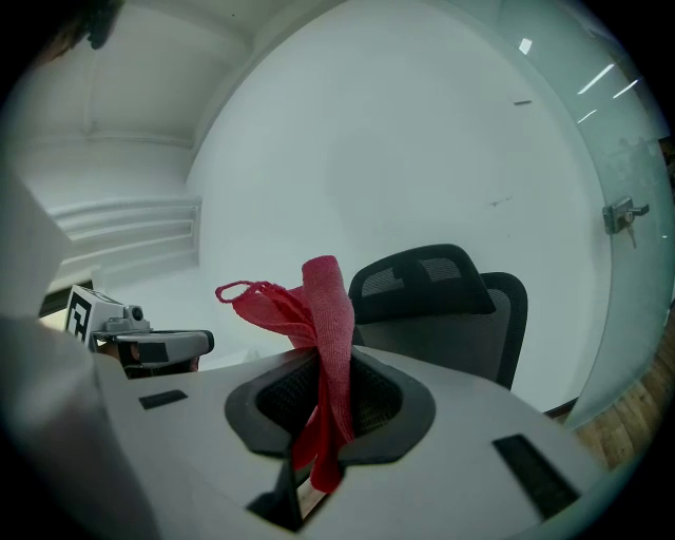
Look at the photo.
> So how far away from us is pixel (237,253) in this picture?
91.5cm
> So how far away from us is pixel (213,305) in this picture?
133.6cm
> So how far away from us is pixel (447,248) in this picture?
29.7cm
> So how far away from us is pixel (427,142) in this picture?
36.8cm
> So how far away from us is pixel (368,321) in this picture?
45.5cm
> So how far away from us is pixel (235,272) in this picture?
97.6cm
> Pixel (429,315) is less than 48cm from camera, true? Yes or no?
yes
